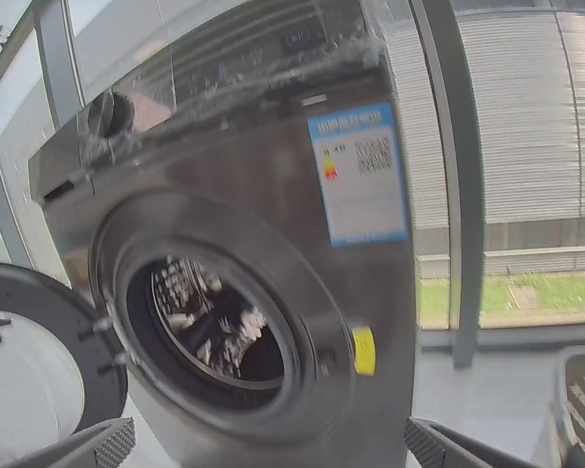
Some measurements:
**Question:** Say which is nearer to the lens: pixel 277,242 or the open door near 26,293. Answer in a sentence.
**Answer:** Of pixel 277,242 and the open door near 26,293, the lower depth value goes to pixel 277,242.

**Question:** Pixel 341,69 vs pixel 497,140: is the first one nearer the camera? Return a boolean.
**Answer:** true

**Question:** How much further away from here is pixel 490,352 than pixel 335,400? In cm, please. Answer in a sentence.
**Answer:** Depth-wise, pixel 490,352 exceeds pixel 335,400 by 49.8 cm.

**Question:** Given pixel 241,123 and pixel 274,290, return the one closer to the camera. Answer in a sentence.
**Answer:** Of pixel 241,123 and pixel 274,290, the shallower in depth is pixel 241,123.

